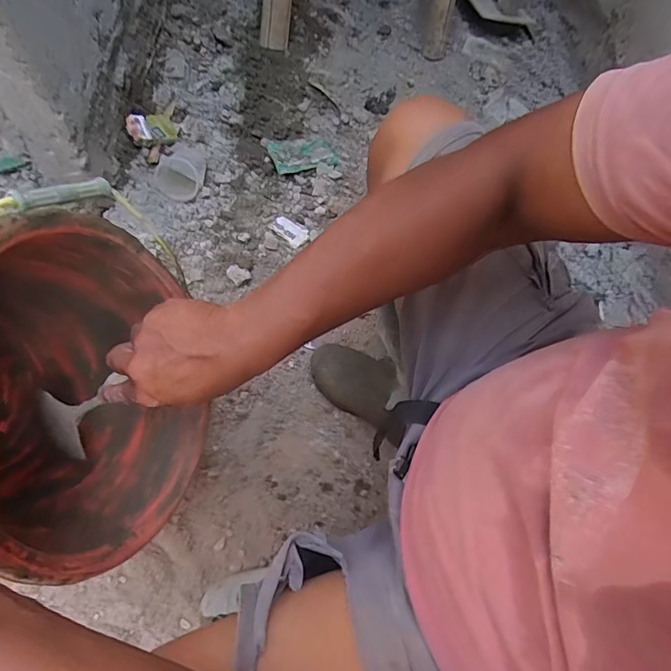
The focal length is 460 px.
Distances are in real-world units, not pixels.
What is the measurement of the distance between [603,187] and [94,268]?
435mm

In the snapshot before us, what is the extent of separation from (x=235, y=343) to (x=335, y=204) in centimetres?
74.5

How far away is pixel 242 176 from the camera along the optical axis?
1.044m

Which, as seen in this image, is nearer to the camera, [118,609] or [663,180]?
[663,180]

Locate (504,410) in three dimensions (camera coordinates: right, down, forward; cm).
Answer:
(11.3, 5.1, 30.7)

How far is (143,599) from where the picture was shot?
62.6cm

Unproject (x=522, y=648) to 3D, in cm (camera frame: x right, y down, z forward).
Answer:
(10.4, 17.3, 25.4)

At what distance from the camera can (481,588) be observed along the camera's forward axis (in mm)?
275

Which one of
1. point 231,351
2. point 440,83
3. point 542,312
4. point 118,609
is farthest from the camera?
point 440,83

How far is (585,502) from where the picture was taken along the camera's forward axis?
0.785 feet

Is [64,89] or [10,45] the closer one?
[10,45]

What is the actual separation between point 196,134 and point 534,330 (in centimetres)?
97.3

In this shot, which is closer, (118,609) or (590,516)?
(590,516)

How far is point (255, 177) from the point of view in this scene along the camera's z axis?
3.433 ft

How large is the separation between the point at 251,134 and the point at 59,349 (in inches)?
30.16

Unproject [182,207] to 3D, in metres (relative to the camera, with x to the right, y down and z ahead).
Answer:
(-0.324, -0.270, 0.971)

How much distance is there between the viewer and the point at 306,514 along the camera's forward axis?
685 mm

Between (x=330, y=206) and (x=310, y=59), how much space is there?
0.553m

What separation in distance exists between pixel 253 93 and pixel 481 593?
122.9cm

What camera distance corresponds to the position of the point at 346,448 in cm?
73.7

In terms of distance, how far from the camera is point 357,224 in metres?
0.333

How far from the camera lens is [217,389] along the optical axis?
0.366 metres

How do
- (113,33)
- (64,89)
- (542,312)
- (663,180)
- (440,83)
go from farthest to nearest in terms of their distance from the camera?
(440,83)
(113,33)
(64,89)
(542,312)
(663,180)
